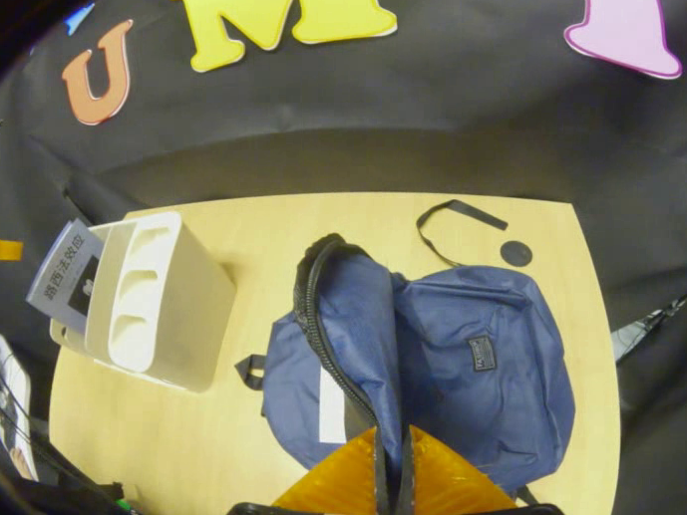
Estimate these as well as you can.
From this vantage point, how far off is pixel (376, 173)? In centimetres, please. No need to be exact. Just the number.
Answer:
61
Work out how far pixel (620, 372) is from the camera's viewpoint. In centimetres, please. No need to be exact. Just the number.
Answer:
78
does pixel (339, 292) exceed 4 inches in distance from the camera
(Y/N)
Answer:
Y
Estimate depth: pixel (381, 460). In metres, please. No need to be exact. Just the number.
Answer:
0.10
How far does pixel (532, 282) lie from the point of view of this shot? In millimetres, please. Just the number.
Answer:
405
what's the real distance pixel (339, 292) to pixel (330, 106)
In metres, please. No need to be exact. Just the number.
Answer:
0.44
